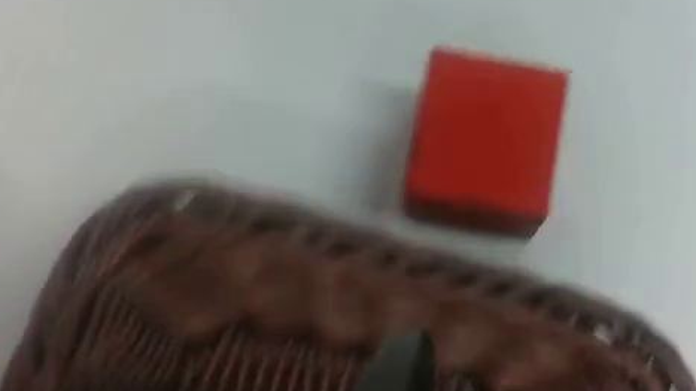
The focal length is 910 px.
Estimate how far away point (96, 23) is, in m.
0.35
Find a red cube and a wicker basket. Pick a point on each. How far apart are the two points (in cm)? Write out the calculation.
Red cube: pixel (491, 112), depth ≈ 28.6 cm
Wicker basket: pixel (209, 318), depth ≈ 27.9 cm
Gap in the image plane ≈ 10.6 cm
Depth gap = 28.6 - 27.9 = 0.7 cm
Total distance = √(gap in the image plane² + depth gap²) = √(10.6² + 0.7²) = 10.6 cm
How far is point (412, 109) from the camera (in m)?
0.34
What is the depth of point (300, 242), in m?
0.26
